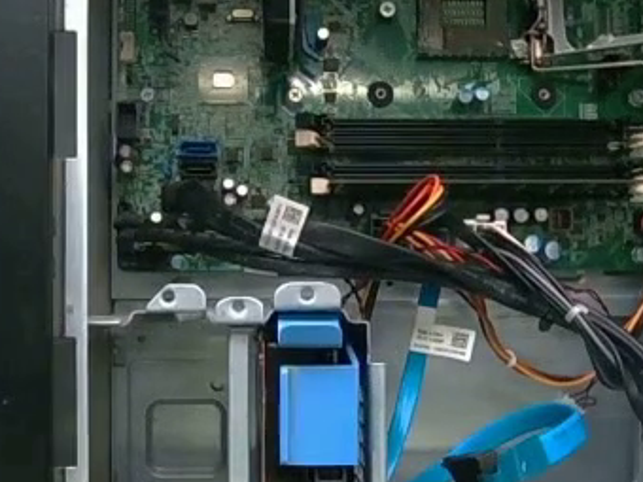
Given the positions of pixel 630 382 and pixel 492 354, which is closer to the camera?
pixel 630 382

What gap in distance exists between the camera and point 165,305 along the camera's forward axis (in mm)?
193

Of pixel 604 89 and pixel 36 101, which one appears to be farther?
pixel 604 89

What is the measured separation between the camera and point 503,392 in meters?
0.359

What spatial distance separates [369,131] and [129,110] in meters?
0.106

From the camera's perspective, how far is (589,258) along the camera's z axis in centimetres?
35.1

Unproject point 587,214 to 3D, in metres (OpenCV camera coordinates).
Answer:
(0.121, -0.012, 0.352)

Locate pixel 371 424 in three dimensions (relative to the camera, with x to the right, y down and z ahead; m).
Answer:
(0.014, 0.051, 0.205)

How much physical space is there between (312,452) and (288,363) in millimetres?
24

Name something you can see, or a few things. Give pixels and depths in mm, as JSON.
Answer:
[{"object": "silver cage", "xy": [159, 433], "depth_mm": 340}]

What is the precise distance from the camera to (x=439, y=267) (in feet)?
0.903

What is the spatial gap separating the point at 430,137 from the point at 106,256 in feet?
0.499

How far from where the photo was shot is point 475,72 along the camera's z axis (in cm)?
35.4

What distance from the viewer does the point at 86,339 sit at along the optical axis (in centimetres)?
18.2

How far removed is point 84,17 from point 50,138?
3.3 centimetres

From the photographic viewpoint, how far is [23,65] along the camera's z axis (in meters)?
0.179

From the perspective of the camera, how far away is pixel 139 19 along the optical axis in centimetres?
34.2

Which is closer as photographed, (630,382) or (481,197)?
(630,382)
